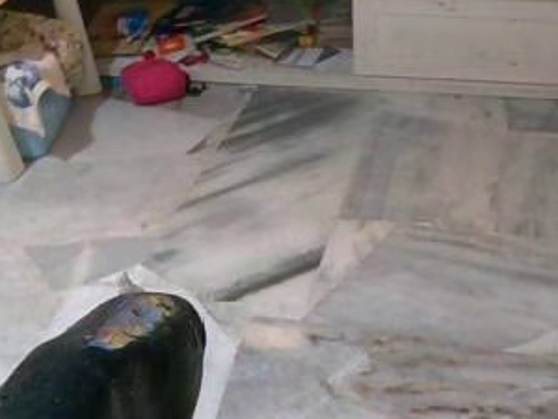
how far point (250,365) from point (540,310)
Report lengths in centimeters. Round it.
47 centimeters
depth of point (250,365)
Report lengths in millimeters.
1126 millimeters
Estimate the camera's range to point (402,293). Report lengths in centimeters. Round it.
123 centimeters
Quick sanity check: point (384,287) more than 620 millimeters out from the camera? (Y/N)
Y
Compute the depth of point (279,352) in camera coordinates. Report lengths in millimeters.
1143 millimeters
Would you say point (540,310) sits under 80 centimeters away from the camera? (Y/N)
N
